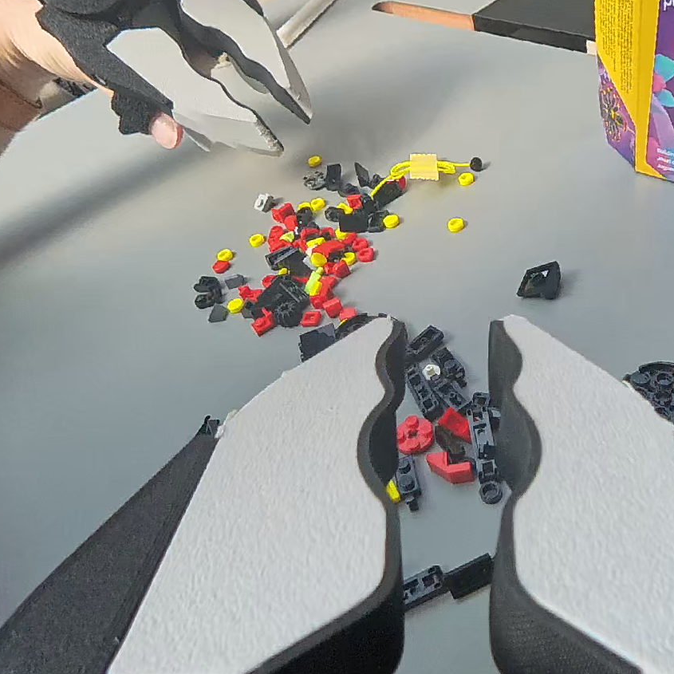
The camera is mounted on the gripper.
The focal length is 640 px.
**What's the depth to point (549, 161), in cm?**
Maybe 34.3 cm.

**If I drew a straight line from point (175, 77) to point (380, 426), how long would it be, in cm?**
~30.5 cm

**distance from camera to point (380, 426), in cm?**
Depth: 9.7 cm.

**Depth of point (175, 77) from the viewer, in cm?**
Point (175, 77) sits about 35.4 cm away.

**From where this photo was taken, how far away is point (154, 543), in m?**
I'd estimate 0.080 m.

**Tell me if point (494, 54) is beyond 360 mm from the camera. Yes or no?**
Yes

